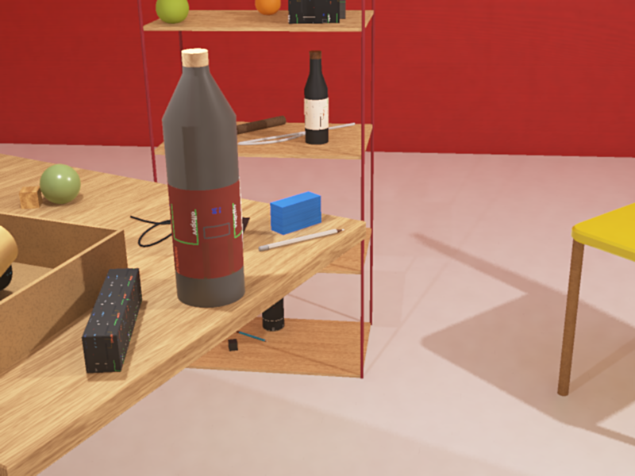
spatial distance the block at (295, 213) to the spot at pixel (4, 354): 0.51 metres
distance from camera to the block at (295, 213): 1.30 metres
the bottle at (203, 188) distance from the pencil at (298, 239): 0.28 metres
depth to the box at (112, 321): 0.95 metres
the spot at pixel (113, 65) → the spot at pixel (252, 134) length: 2.29 metres
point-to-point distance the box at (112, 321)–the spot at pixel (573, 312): 1.46 metres
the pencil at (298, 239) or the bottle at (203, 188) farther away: the pencil
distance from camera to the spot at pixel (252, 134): 2.29 metres
